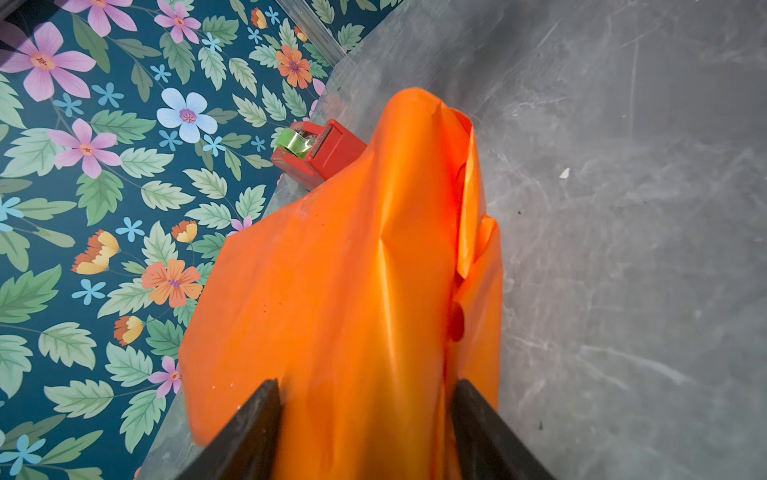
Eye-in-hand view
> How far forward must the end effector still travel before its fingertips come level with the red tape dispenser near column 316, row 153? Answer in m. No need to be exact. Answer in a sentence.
The forward distance from the fingertips along the gripper's axis to the red tape dispenser near column 316, row 153 is 0.19 metres.
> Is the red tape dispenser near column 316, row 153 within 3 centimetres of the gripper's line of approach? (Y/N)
N.
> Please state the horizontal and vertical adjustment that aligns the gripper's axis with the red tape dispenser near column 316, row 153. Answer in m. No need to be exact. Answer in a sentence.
The in-plane displacement from the gripper axis to the red tape dispenser near column 316, row 153 amounts to 0.04 metres to the left and 0.05 metres up.
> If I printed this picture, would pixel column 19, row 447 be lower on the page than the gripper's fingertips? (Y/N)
Y.
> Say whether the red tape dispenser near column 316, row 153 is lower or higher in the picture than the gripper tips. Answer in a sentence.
The red tape dispenser near column 316, row 153 is higher in the picture.
